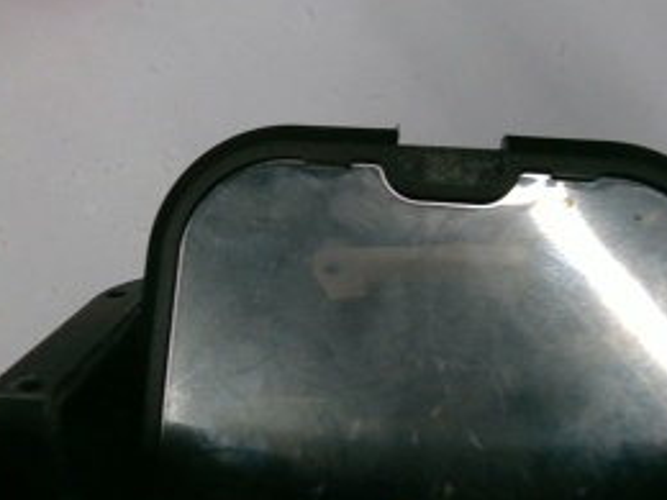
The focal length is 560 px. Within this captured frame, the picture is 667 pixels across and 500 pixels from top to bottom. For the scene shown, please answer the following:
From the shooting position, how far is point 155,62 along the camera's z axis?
170mm

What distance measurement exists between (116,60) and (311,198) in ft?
0.41

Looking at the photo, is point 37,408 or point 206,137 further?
point 206,137

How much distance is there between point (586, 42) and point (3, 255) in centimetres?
18.1

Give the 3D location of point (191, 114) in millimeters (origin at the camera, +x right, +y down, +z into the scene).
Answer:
(-42, -40, 167)

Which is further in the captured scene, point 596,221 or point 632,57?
point 632,57

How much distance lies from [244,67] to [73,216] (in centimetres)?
6.7

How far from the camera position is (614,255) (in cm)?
7.3

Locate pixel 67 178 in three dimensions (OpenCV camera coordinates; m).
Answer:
(-0.078, -0.021, 0.166)

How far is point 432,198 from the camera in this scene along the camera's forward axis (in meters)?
0.07

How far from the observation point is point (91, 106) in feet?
0.56

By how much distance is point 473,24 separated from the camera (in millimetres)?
166

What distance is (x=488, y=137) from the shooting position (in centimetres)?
16.0

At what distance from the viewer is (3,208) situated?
0.17 m

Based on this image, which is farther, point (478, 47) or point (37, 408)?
point (478, 47)

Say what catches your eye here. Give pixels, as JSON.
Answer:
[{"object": "box", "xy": [447, 365]}, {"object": "shiny lid", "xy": [447, 326]}]

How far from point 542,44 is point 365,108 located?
0.06 m

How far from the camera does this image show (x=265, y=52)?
0.554 ft
